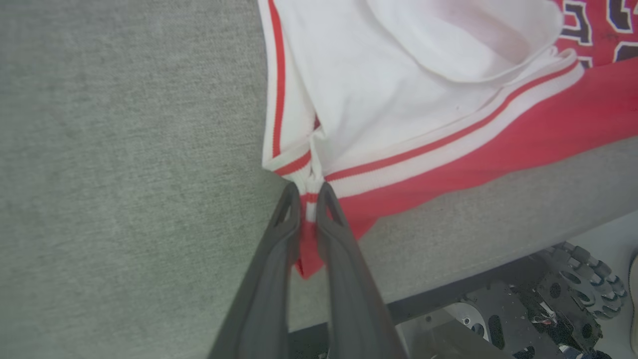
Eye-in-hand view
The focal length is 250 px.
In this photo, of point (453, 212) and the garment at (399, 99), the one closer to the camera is the garment at (399, 99).
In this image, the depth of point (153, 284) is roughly 11 centimetres.
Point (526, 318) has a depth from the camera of 41 centimetres.
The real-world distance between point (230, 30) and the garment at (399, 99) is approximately 8 centimetres.
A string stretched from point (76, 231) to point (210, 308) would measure 7 centimetres.
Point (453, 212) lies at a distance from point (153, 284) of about 16 centimetres.
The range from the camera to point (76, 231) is 10 centimetres.
